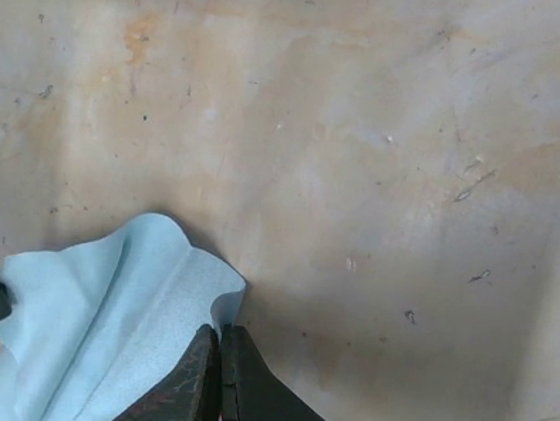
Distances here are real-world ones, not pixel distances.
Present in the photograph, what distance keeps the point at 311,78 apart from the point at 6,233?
0.124 m

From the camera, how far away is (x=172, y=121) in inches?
6.11

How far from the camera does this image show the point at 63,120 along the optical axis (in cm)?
17.4

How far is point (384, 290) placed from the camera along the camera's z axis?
0.429 feet

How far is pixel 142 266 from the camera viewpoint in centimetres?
15.6

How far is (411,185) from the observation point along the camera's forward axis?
12.7cm

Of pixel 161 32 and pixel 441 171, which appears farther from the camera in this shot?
pixel 161 32

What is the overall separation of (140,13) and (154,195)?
5.1 centimetres

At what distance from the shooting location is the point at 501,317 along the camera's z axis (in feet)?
0.393

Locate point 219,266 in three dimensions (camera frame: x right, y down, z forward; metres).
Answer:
(-0.016, 0.015, 0.149)

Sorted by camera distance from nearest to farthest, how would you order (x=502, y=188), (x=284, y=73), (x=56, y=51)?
1. (x=502, y=188)
2. (x=284, y=73)
3. (x=56, y=51)

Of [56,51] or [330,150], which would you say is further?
[56,51]

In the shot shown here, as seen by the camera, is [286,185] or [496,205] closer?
[496,205]

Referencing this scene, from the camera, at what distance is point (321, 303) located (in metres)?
0.138

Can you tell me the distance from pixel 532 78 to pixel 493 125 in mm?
11

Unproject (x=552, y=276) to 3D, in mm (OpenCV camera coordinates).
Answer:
(55, 14, 115)

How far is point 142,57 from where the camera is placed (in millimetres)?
158

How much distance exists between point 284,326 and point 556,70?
0.270 ft

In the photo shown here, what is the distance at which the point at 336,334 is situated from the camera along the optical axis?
5.38 inches

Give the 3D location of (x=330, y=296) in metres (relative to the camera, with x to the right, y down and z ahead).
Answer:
(0.012, 0.021, 0.137)

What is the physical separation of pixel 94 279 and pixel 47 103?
0.197 feet

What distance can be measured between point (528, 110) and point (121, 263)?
11.2 centimetres

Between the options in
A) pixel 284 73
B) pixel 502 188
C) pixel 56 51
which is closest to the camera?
pixel 502 188
